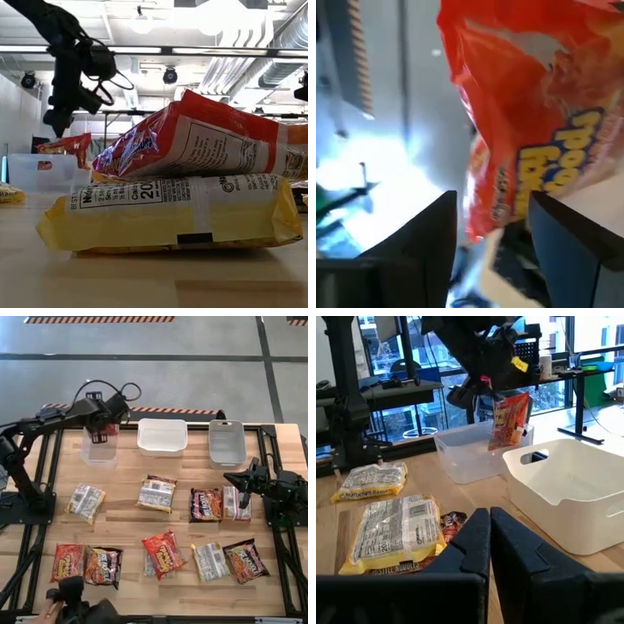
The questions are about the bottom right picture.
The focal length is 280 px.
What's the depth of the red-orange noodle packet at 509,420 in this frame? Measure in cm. ~59 cm
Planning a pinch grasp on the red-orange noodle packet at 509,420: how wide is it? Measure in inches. ~3 in
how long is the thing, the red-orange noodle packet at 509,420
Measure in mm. ~109 mm
